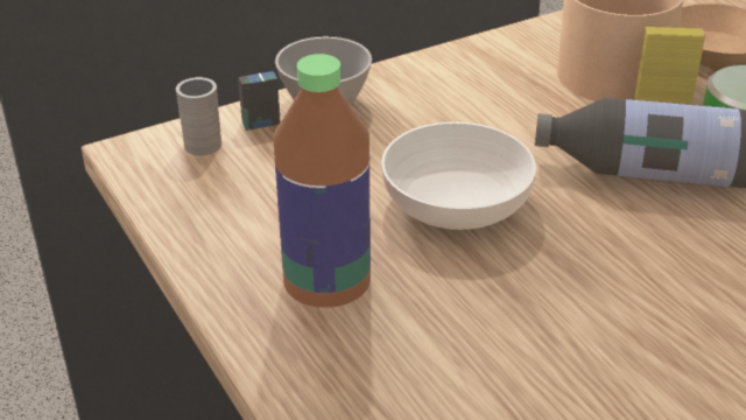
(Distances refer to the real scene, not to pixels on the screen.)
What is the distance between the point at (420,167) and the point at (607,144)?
17 cm
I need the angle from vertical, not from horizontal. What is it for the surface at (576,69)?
1 deg
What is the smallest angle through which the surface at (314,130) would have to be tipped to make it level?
60 deg
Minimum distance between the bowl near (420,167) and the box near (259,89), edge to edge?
14 cm
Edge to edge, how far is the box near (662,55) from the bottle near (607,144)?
6 cm
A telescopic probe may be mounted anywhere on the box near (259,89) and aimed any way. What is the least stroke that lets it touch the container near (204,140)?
3 cm
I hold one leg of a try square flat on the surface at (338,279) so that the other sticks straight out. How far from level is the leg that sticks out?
0 deg
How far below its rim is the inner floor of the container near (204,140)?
6 cm
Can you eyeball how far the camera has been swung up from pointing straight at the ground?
53 deg
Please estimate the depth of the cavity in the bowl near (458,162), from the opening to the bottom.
4 cm
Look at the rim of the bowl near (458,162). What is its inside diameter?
13 cm
